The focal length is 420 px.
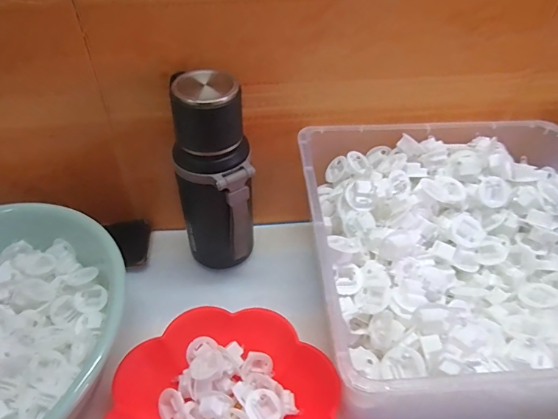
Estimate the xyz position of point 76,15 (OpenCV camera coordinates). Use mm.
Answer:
(-188, -178, 378)

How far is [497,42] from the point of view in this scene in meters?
0.439

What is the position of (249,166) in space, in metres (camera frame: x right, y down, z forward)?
(-0.031, -0.042, 0.411)

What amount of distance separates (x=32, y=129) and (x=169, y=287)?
24.4cm

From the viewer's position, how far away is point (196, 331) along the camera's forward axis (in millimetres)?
412

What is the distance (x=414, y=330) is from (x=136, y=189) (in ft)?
1.200

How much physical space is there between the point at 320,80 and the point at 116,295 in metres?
0.294

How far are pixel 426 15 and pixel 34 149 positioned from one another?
0.456 m

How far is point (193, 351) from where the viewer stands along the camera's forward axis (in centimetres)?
40.6

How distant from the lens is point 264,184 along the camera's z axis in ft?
1.737

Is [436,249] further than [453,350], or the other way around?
[436,249]

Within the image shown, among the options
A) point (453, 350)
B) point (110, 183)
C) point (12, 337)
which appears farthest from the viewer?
point (110, 183)

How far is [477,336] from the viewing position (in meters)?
0.330

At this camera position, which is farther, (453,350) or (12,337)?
(12,337)

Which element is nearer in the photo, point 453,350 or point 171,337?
point 453,350

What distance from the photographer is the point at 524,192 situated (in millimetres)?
470

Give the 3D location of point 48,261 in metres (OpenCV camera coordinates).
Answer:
(-0.251, 0.057, 0.435)

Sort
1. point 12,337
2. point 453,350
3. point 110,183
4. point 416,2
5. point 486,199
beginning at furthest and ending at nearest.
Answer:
1. point 110,183
2. point 486,199
3. point 416,2
4. point 12,337
5. point 453,350

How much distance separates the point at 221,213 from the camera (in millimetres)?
462

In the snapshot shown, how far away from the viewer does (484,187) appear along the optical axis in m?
0.453

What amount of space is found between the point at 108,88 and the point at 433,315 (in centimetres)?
37.7

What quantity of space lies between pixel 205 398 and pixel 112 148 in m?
0.301

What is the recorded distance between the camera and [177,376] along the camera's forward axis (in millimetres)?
392
